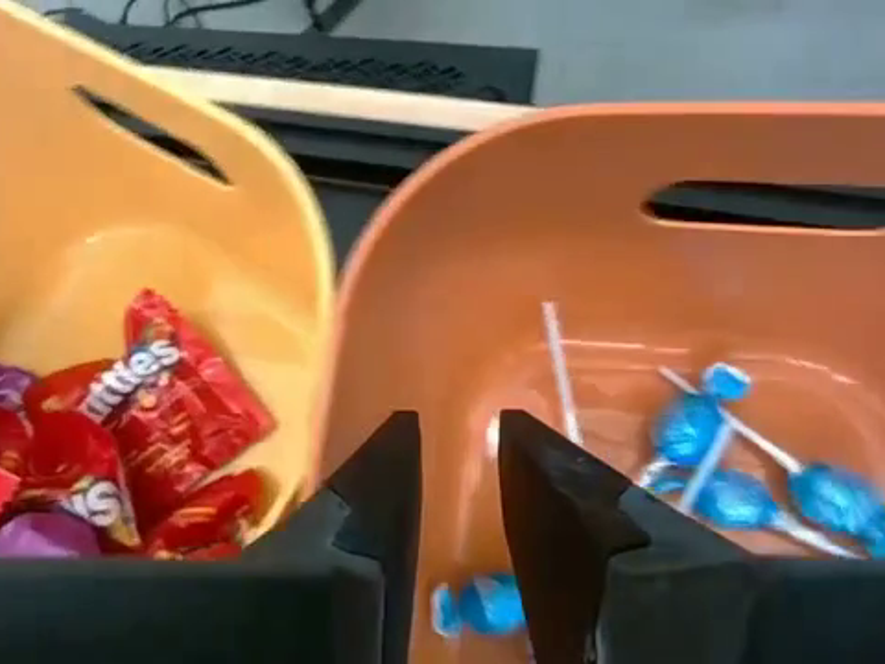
<question>Tracing a straight line with your finger from the blue lollipop at x=734, y=504 toward the red packet at x=194, y=417, do you move right or left?</question>
<answer>left</answer>
<question>If a robot mixed up left and right and fetched what it thought was the left one of the blue lollipop at x=734, y=504 and the red packet at x=194, y=417 in this image, which would it bring, the red packet at x=194, y=417 or the blue lollipop at x=734, y=504?</question>
<answer>the blue lollipop</answer>
